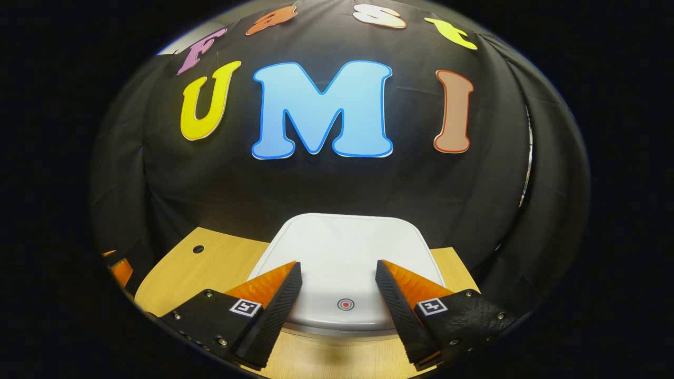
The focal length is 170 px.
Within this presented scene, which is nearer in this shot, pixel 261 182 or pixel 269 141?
pixel 269 141

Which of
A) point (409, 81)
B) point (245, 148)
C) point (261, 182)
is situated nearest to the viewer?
point (409, 81)

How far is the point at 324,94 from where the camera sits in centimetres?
32.5

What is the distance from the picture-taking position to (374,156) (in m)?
0.391

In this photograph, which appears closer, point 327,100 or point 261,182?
point 327,100

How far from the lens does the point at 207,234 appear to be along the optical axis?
0.544 meters

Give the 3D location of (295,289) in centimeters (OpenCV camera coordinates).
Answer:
(-3.6, 8.8, 11.6)

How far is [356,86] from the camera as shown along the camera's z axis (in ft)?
1.030

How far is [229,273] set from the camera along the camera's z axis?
1.268 ft

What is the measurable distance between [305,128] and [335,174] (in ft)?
0.496

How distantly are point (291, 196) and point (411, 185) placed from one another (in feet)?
1.120

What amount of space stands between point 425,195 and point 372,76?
1.316 ft

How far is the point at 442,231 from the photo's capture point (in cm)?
52.1

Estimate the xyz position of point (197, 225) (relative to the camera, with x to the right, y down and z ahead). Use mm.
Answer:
(-654, 161, 565)

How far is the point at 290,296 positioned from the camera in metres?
0.103

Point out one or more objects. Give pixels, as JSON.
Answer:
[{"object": "flat white lid", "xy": [343, 242]}, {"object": "small red dot button", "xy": [345, 303]}]

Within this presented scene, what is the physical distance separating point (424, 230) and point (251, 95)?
0.716m

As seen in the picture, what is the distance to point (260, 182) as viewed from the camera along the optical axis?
445 mm
